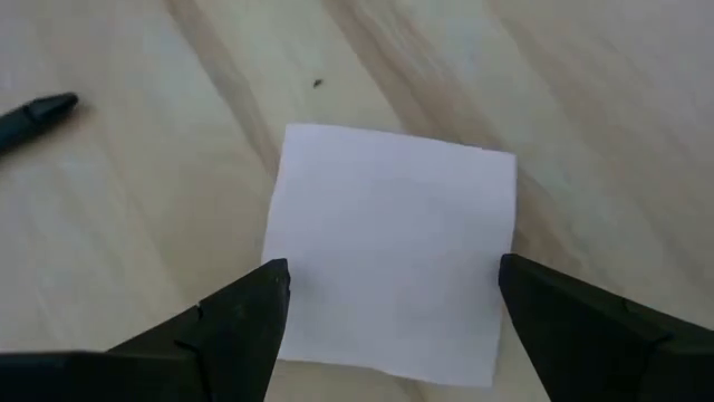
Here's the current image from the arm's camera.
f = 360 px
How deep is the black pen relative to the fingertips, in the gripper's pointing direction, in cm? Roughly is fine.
~3 cm
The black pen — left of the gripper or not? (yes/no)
yes
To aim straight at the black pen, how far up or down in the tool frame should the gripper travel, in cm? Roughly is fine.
up: 4 cm
